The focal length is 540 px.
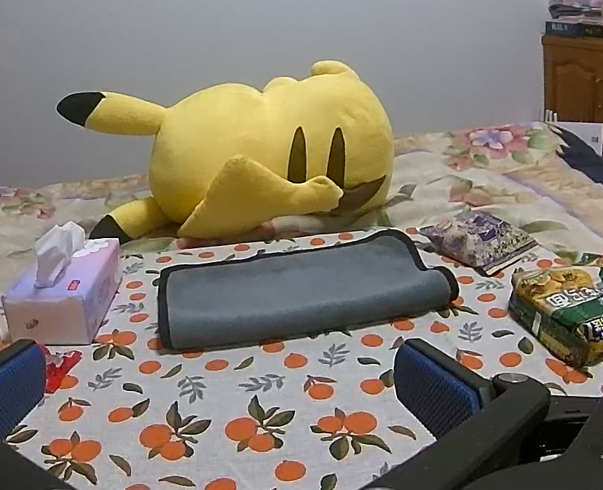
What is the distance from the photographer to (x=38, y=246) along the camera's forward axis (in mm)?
457

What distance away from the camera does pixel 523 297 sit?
48.4 cm

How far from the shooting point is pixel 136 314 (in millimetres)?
552

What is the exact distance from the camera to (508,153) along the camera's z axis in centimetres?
109.5

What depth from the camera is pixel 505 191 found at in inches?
36.01

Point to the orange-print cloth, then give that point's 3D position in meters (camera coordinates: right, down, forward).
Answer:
(219,414), at (-0.060, 0.131, 0.399)

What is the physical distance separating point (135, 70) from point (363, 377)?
1533 millimetres

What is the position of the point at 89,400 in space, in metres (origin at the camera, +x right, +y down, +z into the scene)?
(-0.172, 0.131, 0.411)

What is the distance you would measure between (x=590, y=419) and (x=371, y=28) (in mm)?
1860

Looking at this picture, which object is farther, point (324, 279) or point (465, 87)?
point (465, 87)

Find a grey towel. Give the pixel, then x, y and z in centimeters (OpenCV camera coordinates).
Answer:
[296,294], at (-0.5, 5.0, 55.2)

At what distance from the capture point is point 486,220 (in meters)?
0.673

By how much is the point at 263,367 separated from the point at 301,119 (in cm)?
44.0

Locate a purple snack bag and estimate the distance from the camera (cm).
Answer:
[481,239], 62.9 cm

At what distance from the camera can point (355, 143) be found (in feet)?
2.571

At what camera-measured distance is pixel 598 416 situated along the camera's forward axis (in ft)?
0.270

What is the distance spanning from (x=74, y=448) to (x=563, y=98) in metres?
2.008

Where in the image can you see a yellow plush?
(263, 152)

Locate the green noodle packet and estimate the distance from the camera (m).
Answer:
[590,312], 0.433 m

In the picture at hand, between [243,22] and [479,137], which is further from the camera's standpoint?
[243,22]

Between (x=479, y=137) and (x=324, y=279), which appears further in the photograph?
(x=479, y=137)

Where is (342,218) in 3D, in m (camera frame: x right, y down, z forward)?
(0.064, -0.040, 0.839)

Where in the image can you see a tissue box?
[66, 298]
